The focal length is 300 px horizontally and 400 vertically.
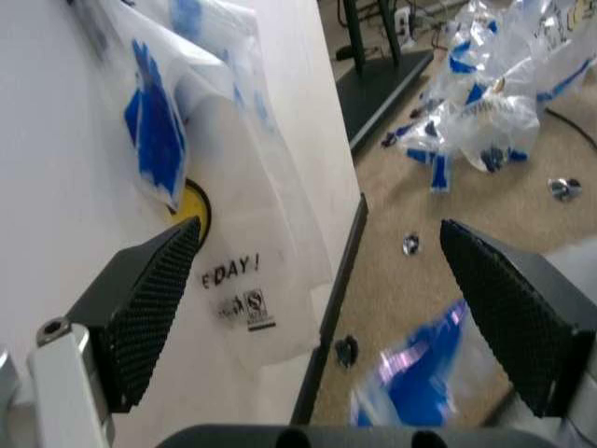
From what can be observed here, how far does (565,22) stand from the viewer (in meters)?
0.745

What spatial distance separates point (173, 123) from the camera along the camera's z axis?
260mm

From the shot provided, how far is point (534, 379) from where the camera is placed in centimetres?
8.0

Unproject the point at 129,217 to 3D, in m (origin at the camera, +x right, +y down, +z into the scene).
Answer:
(-0.167, -0.007, 0.300)

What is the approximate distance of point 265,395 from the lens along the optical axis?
0.470 m

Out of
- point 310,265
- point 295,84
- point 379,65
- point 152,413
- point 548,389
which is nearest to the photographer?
point 548,389

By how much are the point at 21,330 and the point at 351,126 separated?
3.427 ft

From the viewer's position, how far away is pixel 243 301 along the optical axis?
370 millimetres

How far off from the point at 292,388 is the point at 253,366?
0.508ft

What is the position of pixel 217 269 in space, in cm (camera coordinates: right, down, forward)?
(-9.3, 3.8, 35.7)

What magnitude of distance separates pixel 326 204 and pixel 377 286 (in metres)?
0.187

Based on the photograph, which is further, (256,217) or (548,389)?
(256,217)

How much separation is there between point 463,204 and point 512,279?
770 millimetres

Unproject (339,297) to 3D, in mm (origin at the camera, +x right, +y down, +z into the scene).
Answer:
(99, 123, 705)

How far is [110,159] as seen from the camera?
11.29 inches

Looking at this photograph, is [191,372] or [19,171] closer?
[19,171]

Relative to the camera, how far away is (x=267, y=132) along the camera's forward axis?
12.11 inches

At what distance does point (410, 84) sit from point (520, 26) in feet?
1.495

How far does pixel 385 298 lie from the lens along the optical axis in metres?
0.678

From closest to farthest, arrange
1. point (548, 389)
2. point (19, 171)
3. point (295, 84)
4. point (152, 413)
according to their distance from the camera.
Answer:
point (548, 389)
point (19, 171)
point (152, 413)
point (295, 84)

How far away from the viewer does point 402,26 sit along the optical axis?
5.547 ft

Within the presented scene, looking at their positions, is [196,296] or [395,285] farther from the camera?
[395,285]

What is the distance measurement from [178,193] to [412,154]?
30.26 inches
